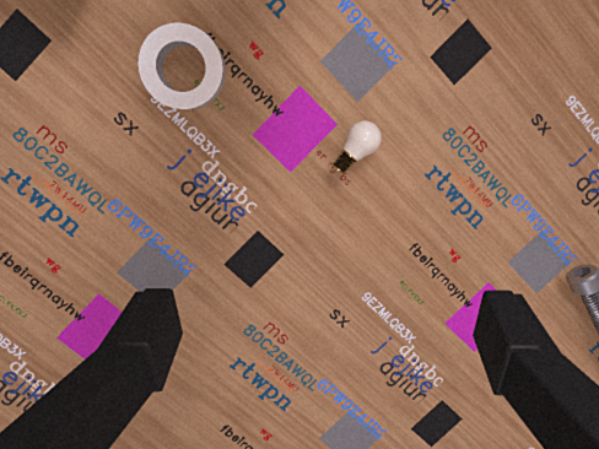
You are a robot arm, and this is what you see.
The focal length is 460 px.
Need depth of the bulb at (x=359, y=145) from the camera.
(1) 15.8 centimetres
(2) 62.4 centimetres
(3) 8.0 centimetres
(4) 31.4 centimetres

(4) 31.4 centimetres

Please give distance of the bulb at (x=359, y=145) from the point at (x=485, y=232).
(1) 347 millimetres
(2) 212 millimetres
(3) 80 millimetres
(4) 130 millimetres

(4) 130 millimetres

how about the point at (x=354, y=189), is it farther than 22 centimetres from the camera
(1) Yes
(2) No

(1) Yes

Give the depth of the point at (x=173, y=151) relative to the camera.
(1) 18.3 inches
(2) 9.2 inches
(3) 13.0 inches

(3) 13.0 inches

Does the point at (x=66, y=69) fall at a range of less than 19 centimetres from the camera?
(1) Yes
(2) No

(2) No

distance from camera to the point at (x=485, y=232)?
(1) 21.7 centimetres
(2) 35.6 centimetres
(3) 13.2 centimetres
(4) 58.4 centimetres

(2) 35.6 centimetres

